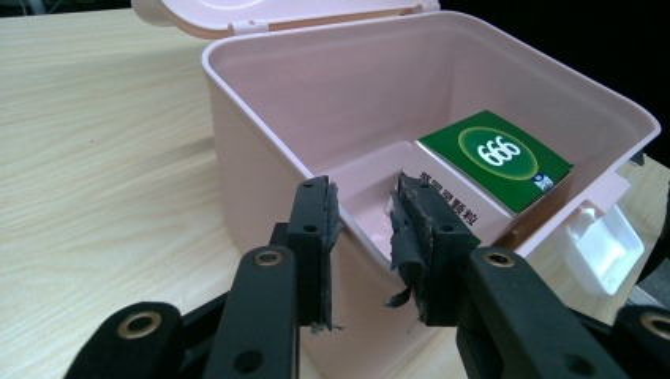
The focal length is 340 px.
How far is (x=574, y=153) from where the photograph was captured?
0.776 feet

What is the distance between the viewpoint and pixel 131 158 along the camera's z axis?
0.272 meters

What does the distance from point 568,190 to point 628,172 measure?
0.813 ft

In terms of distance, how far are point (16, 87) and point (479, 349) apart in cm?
40.9

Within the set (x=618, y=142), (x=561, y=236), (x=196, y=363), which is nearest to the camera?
(x=196, y=363)

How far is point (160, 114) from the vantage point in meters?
0.314

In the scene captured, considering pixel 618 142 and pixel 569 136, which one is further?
pixel 569 136

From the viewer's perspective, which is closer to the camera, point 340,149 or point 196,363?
point 196,363

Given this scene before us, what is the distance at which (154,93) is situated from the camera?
33.3cm

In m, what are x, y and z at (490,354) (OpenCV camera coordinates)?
(0.030, 0.032, 0.066)

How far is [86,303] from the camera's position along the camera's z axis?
0.632 feet

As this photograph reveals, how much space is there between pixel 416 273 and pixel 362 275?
0.061 feet

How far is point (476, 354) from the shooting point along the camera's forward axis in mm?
67

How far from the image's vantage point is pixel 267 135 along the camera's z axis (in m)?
0.107

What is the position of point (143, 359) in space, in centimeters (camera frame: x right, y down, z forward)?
(-2.8, 2.5, 5.0)

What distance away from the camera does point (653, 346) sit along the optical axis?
0.054 metres

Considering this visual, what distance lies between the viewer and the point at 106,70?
34.5cm

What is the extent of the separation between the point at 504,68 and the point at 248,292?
26.3 cm

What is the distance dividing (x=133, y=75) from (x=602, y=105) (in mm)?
403

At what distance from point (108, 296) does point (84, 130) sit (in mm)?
161

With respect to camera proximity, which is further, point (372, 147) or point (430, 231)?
point (372, 147)

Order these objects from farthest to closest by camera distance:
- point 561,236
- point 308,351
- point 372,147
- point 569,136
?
point 372,147 > point 569,136 > point 308,351 > point 561,236

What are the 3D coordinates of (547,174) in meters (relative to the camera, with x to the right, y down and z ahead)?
(0.134, -0.010, 0.216)
